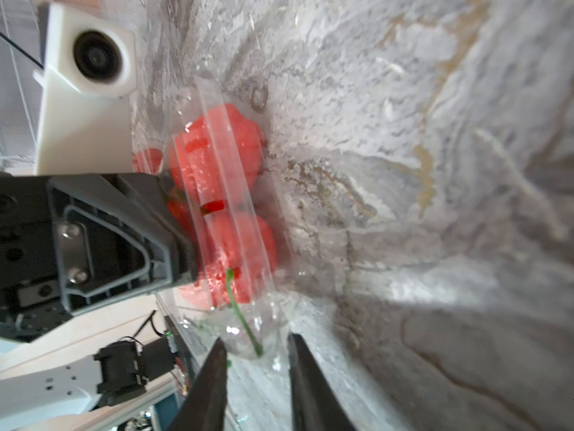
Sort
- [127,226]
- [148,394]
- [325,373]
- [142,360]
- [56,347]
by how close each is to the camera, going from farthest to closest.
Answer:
[148,394], [56,347], [142,360], [127,226], [325,373]

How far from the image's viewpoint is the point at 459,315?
6.5 centimetres

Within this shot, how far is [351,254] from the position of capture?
0.283 ft

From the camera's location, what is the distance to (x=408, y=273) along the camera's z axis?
7.2 cm

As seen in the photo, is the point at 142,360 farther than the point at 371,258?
Yes

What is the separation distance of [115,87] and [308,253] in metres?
0.128

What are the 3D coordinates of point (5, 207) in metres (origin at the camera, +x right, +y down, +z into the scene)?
(-0.129, -0.003, 0.097)

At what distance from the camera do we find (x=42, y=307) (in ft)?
0.381

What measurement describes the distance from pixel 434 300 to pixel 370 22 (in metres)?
0.070

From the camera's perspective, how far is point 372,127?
71 mm

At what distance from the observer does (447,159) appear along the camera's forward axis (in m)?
0.059

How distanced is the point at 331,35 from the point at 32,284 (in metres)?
0.171

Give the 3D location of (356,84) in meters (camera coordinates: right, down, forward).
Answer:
(0.020, -0.036, 0.073)

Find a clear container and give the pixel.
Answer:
[262, 294]

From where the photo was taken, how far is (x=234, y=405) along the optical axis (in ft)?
0.783

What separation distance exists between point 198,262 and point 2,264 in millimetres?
96

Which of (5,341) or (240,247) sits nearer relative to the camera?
(240,247)

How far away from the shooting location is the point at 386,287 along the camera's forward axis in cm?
7.9
